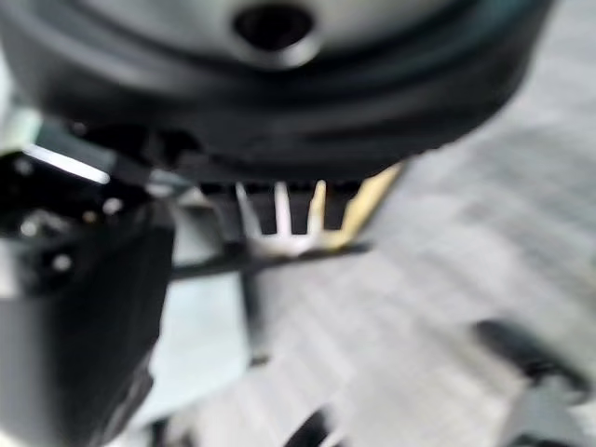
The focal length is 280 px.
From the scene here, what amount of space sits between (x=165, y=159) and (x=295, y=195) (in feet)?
0.149

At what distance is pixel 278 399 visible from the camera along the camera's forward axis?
1.090 meters

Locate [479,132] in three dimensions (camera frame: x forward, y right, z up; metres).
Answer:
(0.575, 0.380, 0.205)

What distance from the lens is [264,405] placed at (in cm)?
116.1

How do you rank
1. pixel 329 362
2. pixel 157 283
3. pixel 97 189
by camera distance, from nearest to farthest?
pixel 97 189, pixel 157 283, pixel 329 362

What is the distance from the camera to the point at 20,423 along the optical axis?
0.067 meters

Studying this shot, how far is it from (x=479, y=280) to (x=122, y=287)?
26.73 inches

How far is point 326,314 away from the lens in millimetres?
877

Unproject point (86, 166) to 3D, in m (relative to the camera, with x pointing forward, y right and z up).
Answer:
(0.065, -0.048, 0.015)

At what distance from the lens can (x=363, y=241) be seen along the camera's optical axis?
0.764 metres

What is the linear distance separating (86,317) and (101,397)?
2.9cm

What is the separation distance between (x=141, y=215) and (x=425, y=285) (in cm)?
70.0

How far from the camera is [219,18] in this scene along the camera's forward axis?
3.9 cm

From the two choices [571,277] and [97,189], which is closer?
[97,189]

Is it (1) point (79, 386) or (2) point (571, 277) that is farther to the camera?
(2) point (571, 277)

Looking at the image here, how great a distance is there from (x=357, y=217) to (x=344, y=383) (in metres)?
0.522

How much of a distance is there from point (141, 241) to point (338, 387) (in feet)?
3.075

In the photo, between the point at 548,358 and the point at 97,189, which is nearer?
the point at 97,189

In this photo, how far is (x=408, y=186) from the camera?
26.71 inches

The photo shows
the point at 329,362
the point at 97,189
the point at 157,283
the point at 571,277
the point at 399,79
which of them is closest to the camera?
the point at 399,79

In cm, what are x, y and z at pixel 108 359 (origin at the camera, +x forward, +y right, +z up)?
(7.7, -5.1, -3.5)

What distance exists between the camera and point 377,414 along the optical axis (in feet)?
2.529

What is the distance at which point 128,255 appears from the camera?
0.074 meters
